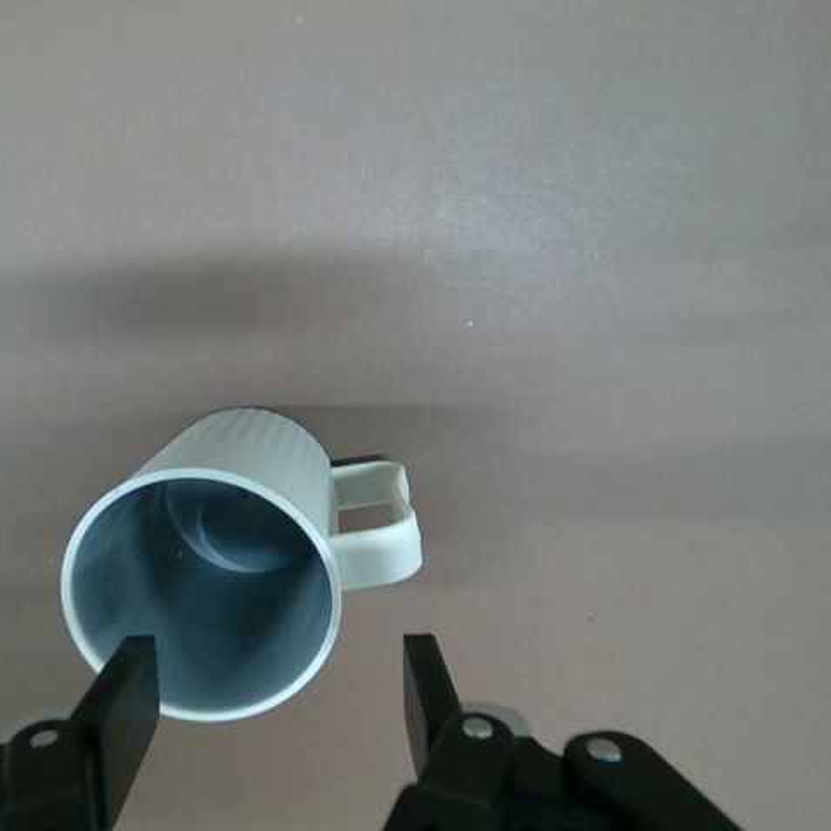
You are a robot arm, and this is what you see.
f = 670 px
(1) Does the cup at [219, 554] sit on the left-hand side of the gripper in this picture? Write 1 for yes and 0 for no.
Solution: 1
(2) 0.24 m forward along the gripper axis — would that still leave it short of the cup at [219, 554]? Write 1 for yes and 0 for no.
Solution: 0
